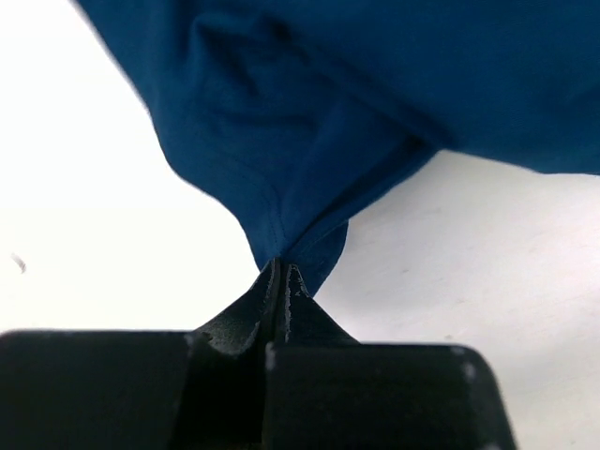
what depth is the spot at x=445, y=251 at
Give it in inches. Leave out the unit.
7.4

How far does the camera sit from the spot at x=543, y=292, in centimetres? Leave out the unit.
19.5

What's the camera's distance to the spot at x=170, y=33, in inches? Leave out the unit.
6.1

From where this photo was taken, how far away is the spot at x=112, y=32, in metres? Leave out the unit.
0.158

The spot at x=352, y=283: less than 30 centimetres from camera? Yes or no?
Yes.

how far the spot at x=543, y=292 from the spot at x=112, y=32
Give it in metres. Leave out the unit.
0.247

